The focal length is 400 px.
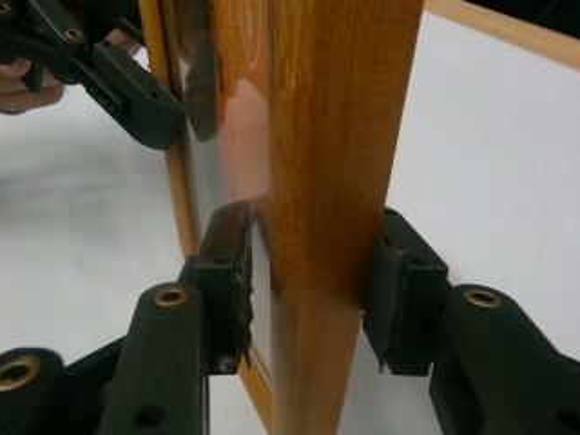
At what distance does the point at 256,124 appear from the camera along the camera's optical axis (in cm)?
7.9

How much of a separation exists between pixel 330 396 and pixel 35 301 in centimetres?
20.1

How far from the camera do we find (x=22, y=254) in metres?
0.247

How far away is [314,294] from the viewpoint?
8.1 centimetres

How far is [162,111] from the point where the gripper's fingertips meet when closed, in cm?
6.9

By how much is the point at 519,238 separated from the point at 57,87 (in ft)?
0.897

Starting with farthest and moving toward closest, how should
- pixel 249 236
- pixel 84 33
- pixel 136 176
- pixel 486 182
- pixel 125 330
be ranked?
1. pixel 136 176
2. pixel 486 182
3. pixel 125 330
4. pixel 84 33
5. pixel 249 236

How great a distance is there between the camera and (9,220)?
10.62 inches

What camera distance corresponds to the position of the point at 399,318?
0.247 feet

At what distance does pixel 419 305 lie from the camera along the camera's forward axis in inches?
2.93

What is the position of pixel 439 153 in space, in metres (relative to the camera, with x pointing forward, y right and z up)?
(0.287, 0.106, 0.046)

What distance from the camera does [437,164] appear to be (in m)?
0.279

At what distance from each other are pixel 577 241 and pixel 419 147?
112 millimetres

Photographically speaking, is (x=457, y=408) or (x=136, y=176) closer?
(x=457, y=408)

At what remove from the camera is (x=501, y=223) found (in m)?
0.241

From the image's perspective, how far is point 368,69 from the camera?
0.063m

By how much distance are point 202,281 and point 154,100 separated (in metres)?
0.089

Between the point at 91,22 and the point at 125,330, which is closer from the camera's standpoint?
the point at 91,22

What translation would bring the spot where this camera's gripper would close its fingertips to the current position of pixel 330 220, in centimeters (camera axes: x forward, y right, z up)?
(-3.9, 0.6, 0.6)

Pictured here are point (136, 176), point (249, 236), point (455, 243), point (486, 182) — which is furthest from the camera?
point (136, 176)

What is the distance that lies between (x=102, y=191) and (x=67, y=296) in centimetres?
9.0

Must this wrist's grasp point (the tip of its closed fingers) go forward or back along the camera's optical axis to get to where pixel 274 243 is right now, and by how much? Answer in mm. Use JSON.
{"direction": "back", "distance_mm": 34}

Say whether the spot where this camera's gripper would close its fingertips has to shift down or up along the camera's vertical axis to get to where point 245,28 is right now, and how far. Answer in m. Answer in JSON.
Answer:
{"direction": "up", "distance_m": 0.044}

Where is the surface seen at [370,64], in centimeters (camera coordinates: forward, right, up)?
(6.2, 1.2, 2.4)

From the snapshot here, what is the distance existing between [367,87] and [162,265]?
7.81 inches

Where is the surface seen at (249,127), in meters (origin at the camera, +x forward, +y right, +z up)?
(0.083, -0.009, 0.019)

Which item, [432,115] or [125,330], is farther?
[432,115]
